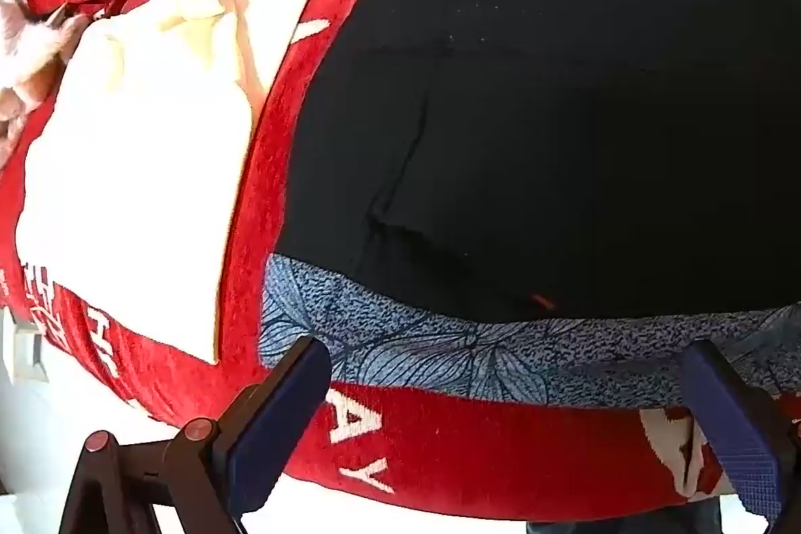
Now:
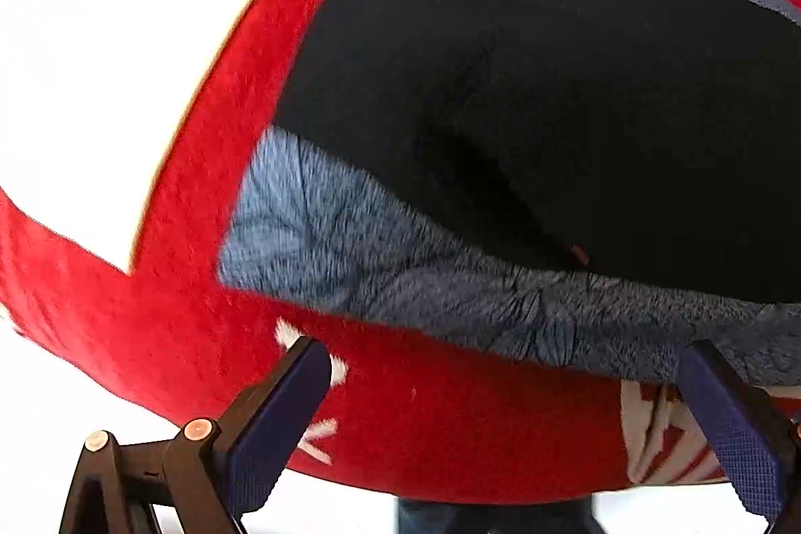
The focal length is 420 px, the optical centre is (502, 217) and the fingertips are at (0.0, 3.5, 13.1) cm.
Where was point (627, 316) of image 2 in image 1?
[585, 356]
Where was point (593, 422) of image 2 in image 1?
[621, 445]
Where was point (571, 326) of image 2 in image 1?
[529, 372]
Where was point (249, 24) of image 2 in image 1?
[254, 164]
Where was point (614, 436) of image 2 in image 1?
[649, 456]
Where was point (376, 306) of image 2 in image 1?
[362, 373]
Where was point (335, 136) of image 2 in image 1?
[314, 249]
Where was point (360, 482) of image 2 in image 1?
[423, 506]
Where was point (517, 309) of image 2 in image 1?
[469, 364]
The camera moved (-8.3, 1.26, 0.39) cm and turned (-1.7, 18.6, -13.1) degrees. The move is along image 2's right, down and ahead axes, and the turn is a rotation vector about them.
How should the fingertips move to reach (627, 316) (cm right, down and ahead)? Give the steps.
In image 1: (585, 356)
Lens distortion: small
Corrected for the turn = (585, 356) rotated by (1.7, -18.6, 13.1) degrees = (416, 342)
Parallax in x = 416 − 627 = -211 px
Pixels from centre = 416 − 502 = -86 px
Depth = (focal length × move right − pixels from centre × move ahead) ÷ parallax = (420 × (-8.3) − (-86) × 0.39) ÷ (-211) = (-3486 − (-33.54)) ÷ (-211) = -3452.46 ÷ (-211) = 16.4 cm
Right of the camera ≈ 5.2 cm
Down from the camera ≈ 4.1 cm
From the fingertips = (right, down, depth) − fingertips = (5.2, 4.1, 16.4) − (0.0, 3.5, 13.1) = (5.2, 0.6, 3.3) cm
Between the fingers? no
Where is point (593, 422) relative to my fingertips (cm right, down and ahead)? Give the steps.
In image 1: (621, 445)
Lens distortion: large, but it mostly cancels out here
Corrected for the turn = (621, 445) rotated by (1.7, -18.6, 13.1) degrees = (431, 430)
Parallax in x = 431 − 593 = -162 px
Pixels from centre = 431 − 502 = -71 px
Depth = (focal length × move right − pixels from centre × move ahead) ÷ parallax = (420 × (-8.3) − (-71) × 0.39) ÷ (-162) = (-3486 − (-27.69)) ÷ (-162) = -3458.31 ÷ (-162) = 21.3 cm
Right of the camera ≈ 5.2 cm
Down from the camera ≈ 11.5 cm
From the fingertips = (right, down, depth) − fingertips = (5.2, 11.5, 21.3) − (0.0, 3.5, 13.1) = (5.2, 8.0, 8.2) cm
Between the fingers? no
